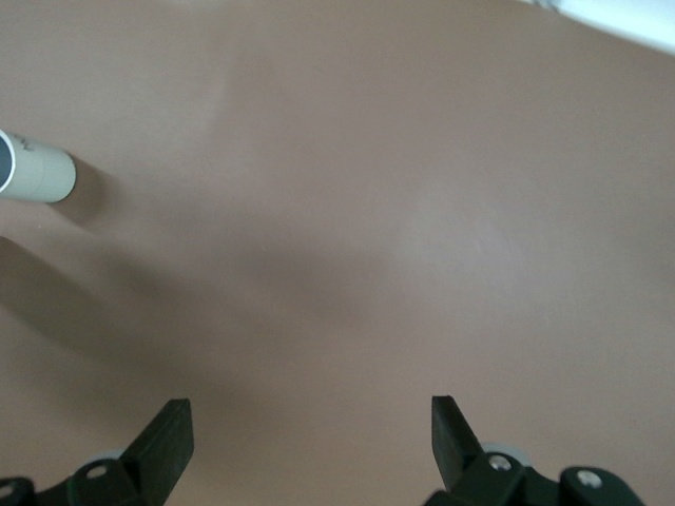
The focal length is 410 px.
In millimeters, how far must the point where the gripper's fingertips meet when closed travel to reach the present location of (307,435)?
396

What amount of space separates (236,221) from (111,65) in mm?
275

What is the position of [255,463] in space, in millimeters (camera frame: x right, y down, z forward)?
(-110, 272, 529)

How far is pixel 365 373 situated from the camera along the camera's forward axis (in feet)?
1.669

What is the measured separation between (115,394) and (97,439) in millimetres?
69

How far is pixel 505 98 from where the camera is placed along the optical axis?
0.479m

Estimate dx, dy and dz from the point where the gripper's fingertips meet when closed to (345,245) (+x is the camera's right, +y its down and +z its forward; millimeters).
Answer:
(17, -72, 344)

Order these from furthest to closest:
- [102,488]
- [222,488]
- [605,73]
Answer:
[222,488] → [605,73] → [102,488]

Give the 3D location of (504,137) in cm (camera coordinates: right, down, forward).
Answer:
(19.5, -13.9, 48.0)

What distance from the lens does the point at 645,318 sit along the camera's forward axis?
1.527 feet

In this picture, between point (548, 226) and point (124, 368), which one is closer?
point (548, 226)

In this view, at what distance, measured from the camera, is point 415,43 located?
1.610 feet

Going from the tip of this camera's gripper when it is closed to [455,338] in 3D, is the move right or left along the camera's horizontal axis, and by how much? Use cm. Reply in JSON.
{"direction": "right", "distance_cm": 15.0}

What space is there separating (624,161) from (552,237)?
0.117 m

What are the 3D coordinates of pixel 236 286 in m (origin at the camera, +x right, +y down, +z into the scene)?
(-0.133, 0.041, 0.526)

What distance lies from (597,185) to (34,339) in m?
0.756

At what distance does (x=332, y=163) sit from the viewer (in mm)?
507

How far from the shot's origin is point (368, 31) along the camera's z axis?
0.497m

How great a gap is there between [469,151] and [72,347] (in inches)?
22.99

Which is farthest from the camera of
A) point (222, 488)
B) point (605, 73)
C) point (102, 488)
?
point (222, 488)

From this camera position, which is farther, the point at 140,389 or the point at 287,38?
the point at 140,389

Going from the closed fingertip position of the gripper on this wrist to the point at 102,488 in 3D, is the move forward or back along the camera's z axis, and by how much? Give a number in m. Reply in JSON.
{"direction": "back", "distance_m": 0.067}

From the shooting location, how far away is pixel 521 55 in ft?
1.562

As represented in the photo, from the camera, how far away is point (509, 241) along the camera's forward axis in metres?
0.483

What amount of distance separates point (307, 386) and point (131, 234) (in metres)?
0.307

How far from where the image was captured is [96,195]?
546mm
